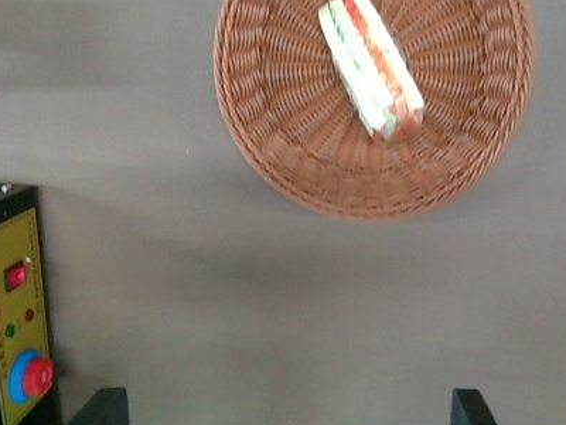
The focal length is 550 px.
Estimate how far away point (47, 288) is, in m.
0.645
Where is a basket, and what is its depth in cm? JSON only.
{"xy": [289, 142], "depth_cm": 57.1}
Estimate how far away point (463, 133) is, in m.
0.554
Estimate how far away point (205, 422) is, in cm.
69.5
